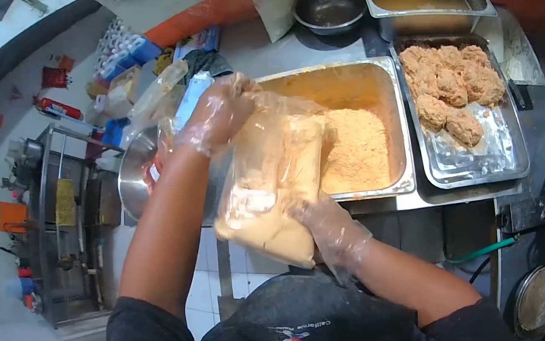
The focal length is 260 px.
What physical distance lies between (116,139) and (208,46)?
1801mm

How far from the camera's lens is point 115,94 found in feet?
6.304

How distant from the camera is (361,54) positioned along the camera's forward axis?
59.6cm

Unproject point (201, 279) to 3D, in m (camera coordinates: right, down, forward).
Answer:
(-0.497, 0.721, 1.584)

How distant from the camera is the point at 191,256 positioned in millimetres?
326

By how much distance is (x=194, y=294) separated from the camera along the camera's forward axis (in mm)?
1607

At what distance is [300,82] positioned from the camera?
0.516 m

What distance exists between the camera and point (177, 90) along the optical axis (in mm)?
735

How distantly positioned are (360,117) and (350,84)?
8.2cm

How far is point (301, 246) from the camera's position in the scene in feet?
1.068

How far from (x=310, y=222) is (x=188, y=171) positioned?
0.539 ft

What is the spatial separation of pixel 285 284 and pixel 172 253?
179 mm

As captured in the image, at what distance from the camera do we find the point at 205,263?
1.581 meters

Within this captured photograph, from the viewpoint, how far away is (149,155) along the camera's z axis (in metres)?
0.730

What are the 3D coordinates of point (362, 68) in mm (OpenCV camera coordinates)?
(173, -203, 459)

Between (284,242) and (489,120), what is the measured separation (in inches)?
21.72

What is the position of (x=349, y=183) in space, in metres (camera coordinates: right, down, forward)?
(0.159, 0.026, 0.513)
